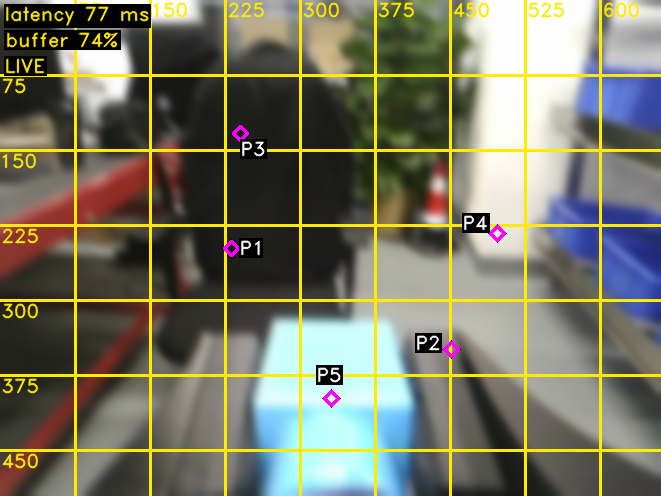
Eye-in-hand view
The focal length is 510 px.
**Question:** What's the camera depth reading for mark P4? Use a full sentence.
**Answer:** Mark P4 is at a depth of 2.49 m.

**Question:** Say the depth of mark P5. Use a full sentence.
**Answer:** Measured from the camera, mark P5 is 0.09 m away.

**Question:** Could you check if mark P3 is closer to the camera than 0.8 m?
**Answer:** No

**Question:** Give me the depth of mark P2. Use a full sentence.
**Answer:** The camera is separated from mark P2 by 0.10 m.

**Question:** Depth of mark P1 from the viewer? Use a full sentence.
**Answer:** The camera's distance to mark P1 comes out to 1.56 m.

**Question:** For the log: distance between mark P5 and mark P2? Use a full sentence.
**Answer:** Mark P5 and mark P2 sit about 0.03 m from each other.

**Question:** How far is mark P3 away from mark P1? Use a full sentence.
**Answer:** The distance of mark P3 from mark P1 is about 0.35 m.

